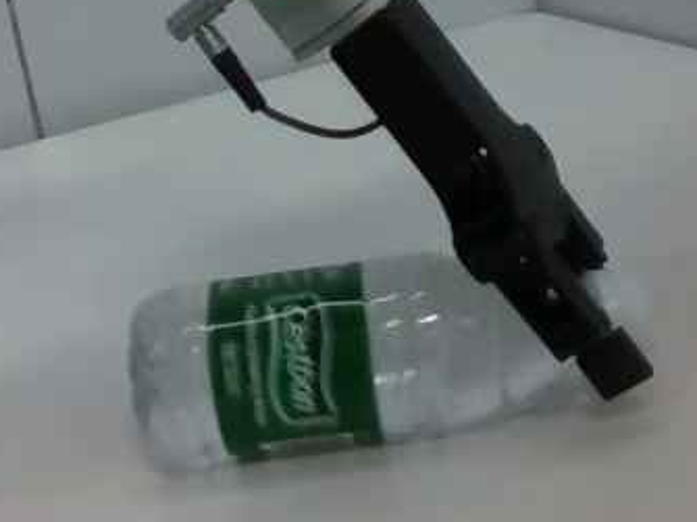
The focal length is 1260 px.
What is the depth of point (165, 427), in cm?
41.9
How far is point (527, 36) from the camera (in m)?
0.934
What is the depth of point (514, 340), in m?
0.428
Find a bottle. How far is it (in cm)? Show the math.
Position in the image: (381, 352)
Edges: (347, 266), (371, 443)
Apparent size = sqrt((371 - 347)^2 + (443 - 266)^2) = 179 px
Actual size: about 5.7 cm
Distance = focal length * actual size / apparent size = 1260 * 5.7 / 179 = 40.1 cm
